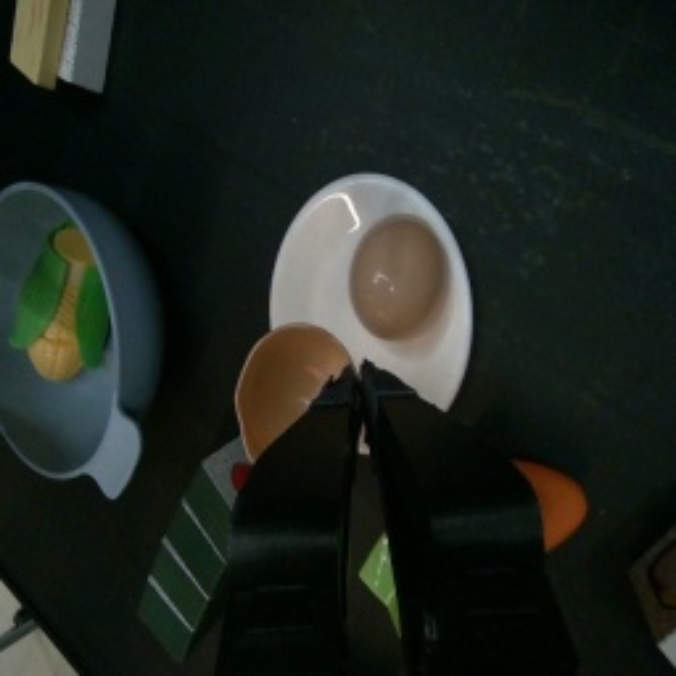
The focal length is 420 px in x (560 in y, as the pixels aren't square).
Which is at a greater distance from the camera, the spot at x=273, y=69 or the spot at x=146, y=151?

spot at x=146, y=151

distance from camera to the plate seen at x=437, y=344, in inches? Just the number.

7.3

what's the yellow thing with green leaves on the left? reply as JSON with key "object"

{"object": "toy ear of corn"}

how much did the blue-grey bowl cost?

Can't tell the bowl's price from the photo.

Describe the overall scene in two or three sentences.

A black gripper reaches in from the bottom over a dark tabletop, with its jaws at an eggshell-like half shell. Next to it is a white oval dish holding a rounded brown object, and on the left a blue-grey bowl with a handle holds a toy ear of corn. A green striped item, an orange object and a few partly visible blocks sit around the edges.

